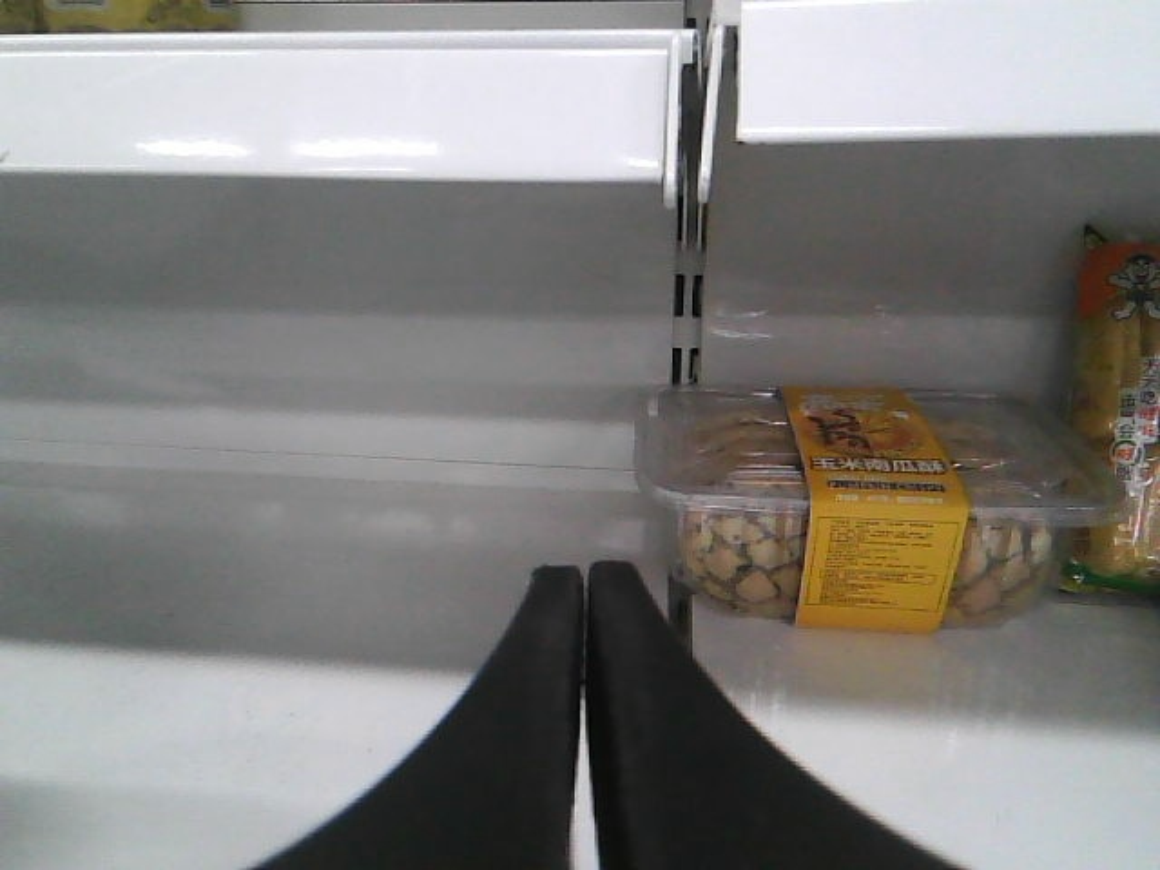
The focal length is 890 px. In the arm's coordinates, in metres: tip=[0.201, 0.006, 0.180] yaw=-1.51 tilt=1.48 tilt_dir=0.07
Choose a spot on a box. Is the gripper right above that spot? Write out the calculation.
Box: pixel (718, 461)
Going straight down, the gripper lands: below the image
Error right in the image ≈ 0.075 m
Error up in the image ≈ 0.318 m
Image right, in the arm's axes = (cos(yaw), sin(yaw)) = (cos(-1.51), sin(-1.51)) = (0.061, -0.998)
Image up, in the arm's axes = (-sin(yaw), cos(yaw)) = (0.998, 0.061)
Move = error right × image right + error up × image up = 0.075 × (0.061, -0.998) + 0.318 × (0.998, 0.061) = (0.322, -0.055) m
New position = tip + move = (0.201, 0.006) + (0.322, -0.055) = (0.523, -0.049) m
Distance to move = √(0.322² + (-0.055)²) = 0.327 m
Lined up (within 0.02 m)? 0.327 ≥ 0.02, so no
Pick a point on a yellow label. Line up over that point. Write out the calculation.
Yellow label: pixel (889, 497)
Going straight down, the gripper lands: below the image
Error right in the image ≈ 0.147 m
Error up in the image ≈ 0.267 m
Image right, in the arm's axes = (cos(yaw), sin(yaw)) = (cos(-1.51), sin(-1.51)) = (0.061, -0.998)
Image up, in the arm's axes = (-sin(yaw), cos(yaw)) = (0.998, 0.061)
Move = error right × image right + error up × image up = 0.147 × (0.061, -0.998) + 0.267 × (0.998, 0.061) = (0.275, -0.130) m
New position = tip + move = (0.201, 0.006) + (0.275, -0.130) = (0.476, -0.124) m
Distance to move = √(0.275² + (-0.130)²) = 0.304 m
Already lined up (within 0.02 m)? 0.304 ≥ 0.02, so no
